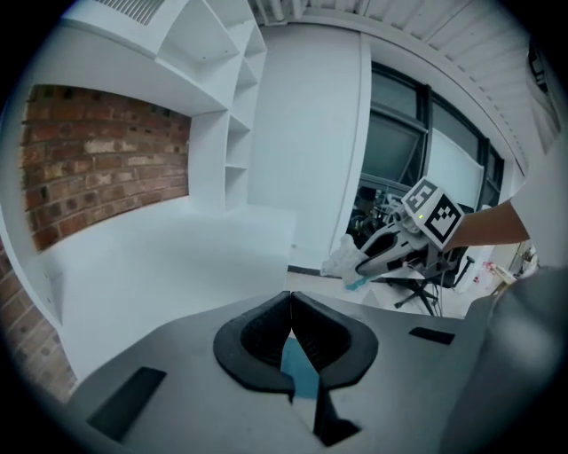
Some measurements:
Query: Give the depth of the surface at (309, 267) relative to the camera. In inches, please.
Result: about 55.7 in
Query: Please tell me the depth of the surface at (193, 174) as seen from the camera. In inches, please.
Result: about 23.1 in
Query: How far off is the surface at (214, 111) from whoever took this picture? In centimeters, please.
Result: about 46.1 cm
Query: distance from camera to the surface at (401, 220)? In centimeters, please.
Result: about 19.0 cm
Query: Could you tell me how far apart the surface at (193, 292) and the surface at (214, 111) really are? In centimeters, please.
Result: about 72.3 cm
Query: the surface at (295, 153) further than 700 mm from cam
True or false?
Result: true
